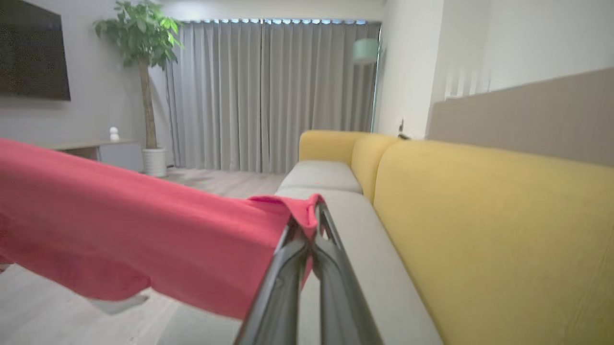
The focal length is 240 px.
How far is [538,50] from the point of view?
0.950 meters

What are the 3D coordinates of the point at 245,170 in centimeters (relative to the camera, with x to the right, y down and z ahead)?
(-92.8, -31.3, 355.3)

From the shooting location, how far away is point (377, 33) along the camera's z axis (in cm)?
299.3

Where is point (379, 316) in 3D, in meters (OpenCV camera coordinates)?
(0.143, 0.248, 0.464)

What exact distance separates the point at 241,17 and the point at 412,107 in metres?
2.693

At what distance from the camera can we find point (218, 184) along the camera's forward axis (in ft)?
9.091

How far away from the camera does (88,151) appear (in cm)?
204.3

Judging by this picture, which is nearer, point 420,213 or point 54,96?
point 420,213

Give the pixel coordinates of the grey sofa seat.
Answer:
[326,175]

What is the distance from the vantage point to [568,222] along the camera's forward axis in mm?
293

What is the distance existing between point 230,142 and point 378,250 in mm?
3193

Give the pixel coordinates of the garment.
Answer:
[144,224]

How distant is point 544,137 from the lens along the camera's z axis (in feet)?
2.072

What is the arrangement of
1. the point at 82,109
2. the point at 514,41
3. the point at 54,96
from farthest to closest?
the point at 82,109 > the point at 54,96 > the point at 514,41

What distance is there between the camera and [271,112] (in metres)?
3.326

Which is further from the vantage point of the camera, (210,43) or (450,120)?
(210,43)

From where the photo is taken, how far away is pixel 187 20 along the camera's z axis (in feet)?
10.148

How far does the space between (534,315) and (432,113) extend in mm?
1321

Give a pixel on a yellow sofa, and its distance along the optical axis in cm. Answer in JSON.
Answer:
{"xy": [479, 216], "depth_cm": 44.4}

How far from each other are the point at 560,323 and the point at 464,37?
1.565 meters
